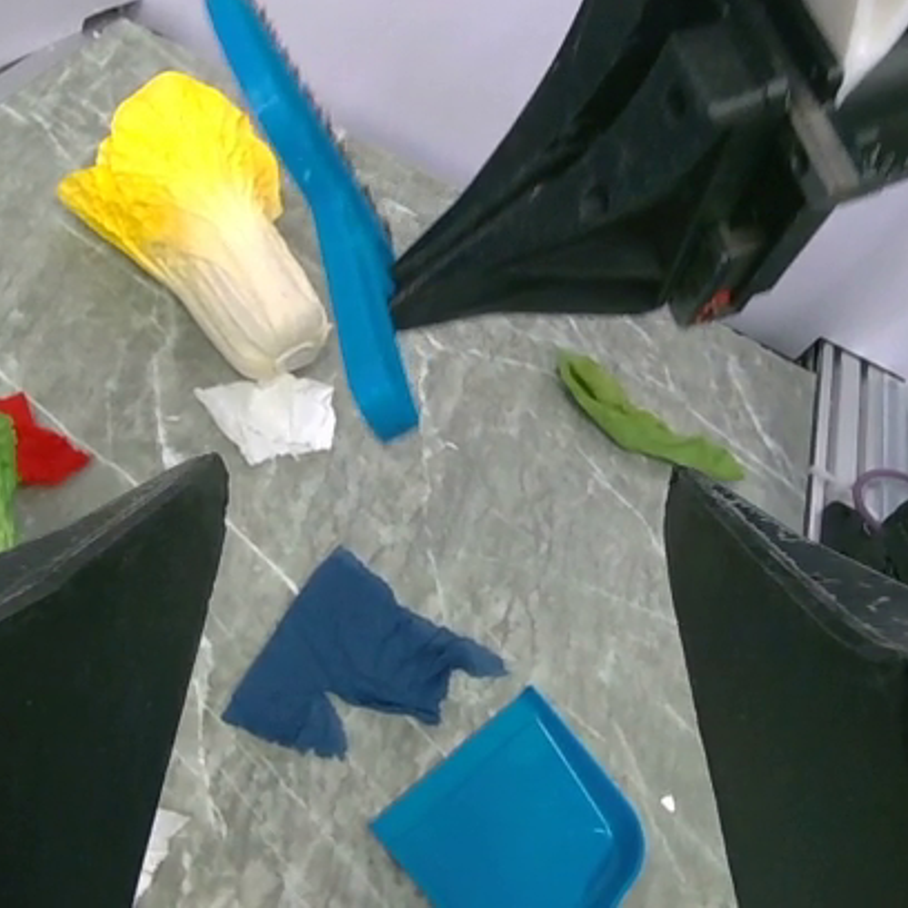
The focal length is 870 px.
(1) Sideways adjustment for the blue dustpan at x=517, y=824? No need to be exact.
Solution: Right: 3 cm
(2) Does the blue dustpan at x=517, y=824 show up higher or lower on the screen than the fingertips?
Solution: Lower
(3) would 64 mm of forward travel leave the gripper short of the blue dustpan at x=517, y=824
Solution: No
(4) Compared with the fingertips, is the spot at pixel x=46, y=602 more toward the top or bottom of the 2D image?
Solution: Bottom
